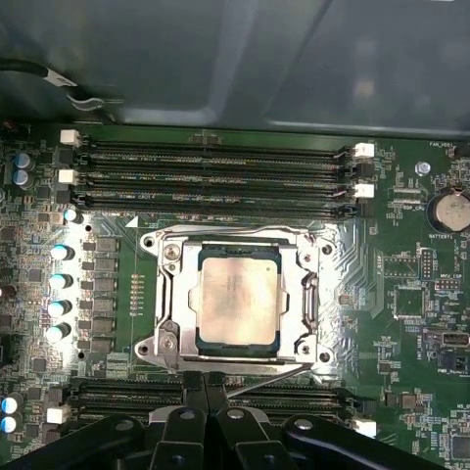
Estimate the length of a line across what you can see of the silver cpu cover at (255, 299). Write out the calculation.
True span ≈ 8.1 cm
Endpoints: (156, 299), (316, 300)
Span in pixels = √((316 − 156)² + (300 − 299)²) = 160 px
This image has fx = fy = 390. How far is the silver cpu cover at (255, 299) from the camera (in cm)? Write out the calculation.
Depth = focal length × true span ÷ span in pixels = 390 × 8.1 ÷ 160 = 19.7 cm
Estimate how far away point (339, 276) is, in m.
0.204
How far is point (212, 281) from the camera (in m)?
0.196
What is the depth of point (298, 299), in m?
0.197
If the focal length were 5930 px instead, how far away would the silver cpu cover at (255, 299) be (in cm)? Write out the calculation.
Depth = focal length × true span ÷ span in pixels = 5930 × 8.1 ÷ 160 = 300.2 cm
